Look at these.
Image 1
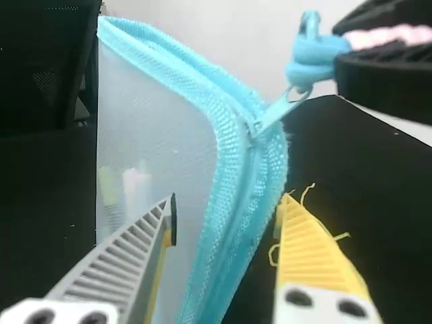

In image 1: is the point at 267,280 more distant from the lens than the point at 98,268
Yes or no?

Yes.

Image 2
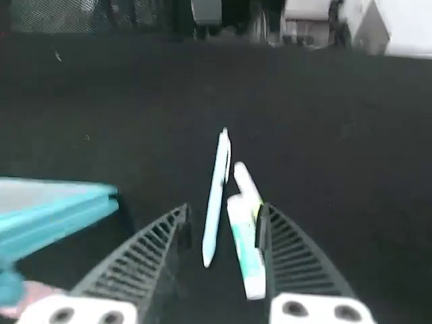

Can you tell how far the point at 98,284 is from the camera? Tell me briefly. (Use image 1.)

About 8.5 centimeters.

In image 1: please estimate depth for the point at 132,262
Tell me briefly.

The point at 132,262 sits about 9.5 centimeters away.

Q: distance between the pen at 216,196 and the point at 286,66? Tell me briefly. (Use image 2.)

About 19.2 centimeters apart.

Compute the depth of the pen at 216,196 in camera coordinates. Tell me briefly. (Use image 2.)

That's 28.2 centimeters.

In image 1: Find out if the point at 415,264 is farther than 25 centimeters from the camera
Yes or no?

Yes.

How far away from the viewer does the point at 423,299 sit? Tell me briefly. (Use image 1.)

About 32.0 centimeters from the camera.

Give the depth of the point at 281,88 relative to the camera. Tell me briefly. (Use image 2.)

35.1 centimeters, roughly.

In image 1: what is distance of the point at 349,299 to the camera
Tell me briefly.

I'd estimate 7.5 centimeters.

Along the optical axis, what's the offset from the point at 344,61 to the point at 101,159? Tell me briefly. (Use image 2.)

Close to -5.4 centimeters.

